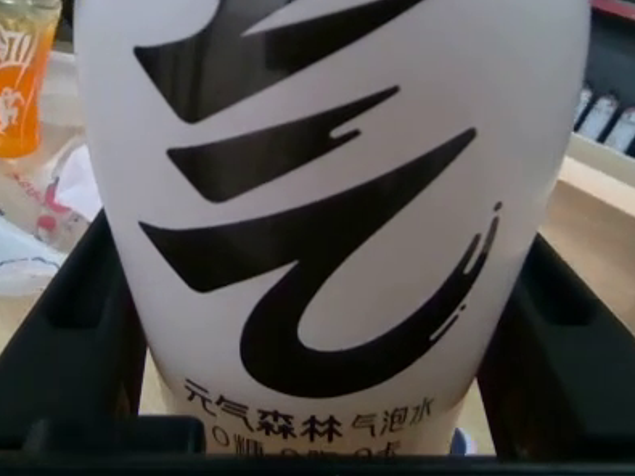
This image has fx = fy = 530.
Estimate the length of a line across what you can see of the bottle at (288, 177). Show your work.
True span ≈ 6.2 cm
Opposite edges: (97, 177), (555, 177)
Span in the image = 555 − 97 = 458 px
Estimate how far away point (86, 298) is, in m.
0.087
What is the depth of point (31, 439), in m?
0.061
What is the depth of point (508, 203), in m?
0.067
